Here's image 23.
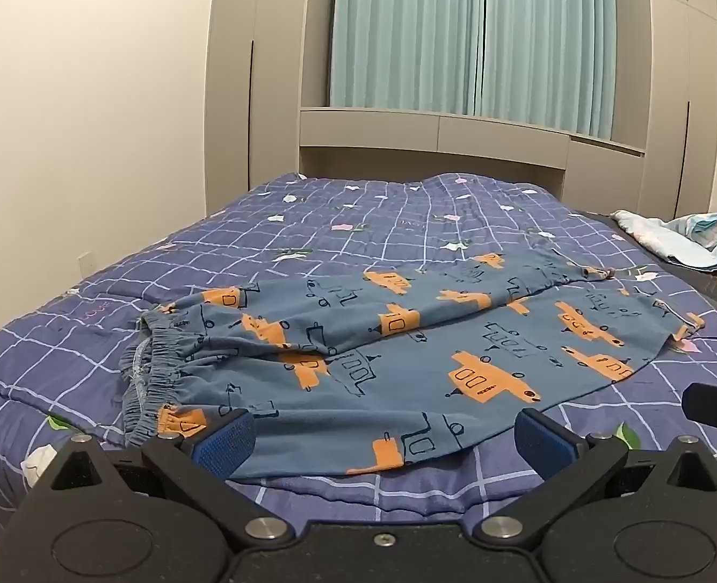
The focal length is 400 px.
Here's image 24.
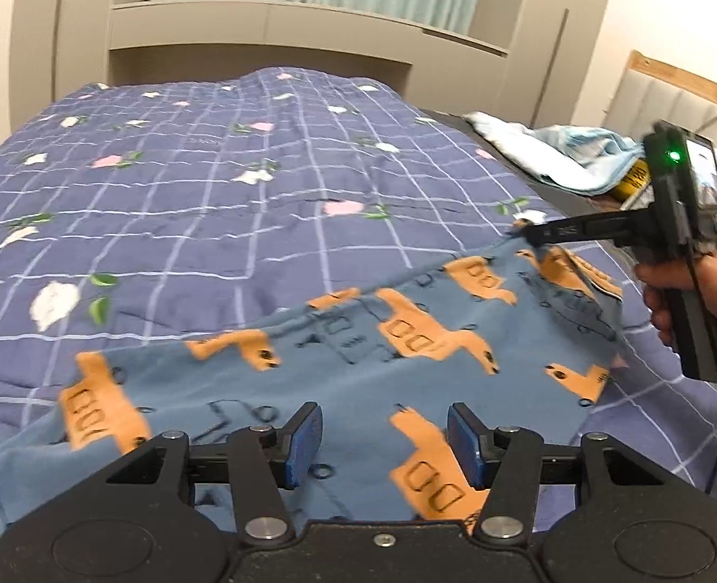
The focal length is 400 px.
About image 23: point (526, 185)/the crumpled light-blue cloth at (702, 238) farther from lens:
point (526, 185)
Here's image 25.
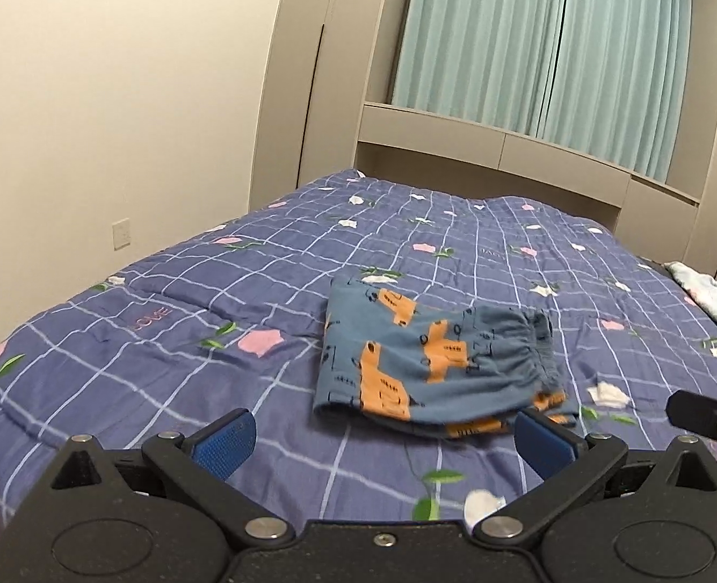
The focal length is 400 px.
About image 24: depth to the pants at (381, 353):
0.24 m
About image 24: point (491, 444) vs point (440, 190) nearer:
point (491, 444)
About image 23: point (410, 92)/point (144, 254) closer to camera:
point (144, 254)
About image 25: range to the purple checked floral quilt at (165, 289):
0.42 m
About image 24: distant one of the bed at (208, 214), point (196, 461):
the bed at (208, 214)
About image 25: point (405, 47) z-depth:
2.07 m
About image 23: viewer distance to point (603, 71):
1.92 m
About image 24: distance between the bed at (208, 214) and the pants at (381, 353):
0.25 m
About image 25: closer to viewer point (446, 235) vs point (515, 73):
point (446, 235)
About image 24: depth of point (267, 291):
0.28 m
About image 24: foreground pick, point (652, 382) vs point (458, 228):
point (652, 382)
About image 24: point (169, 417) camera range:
0.17 m
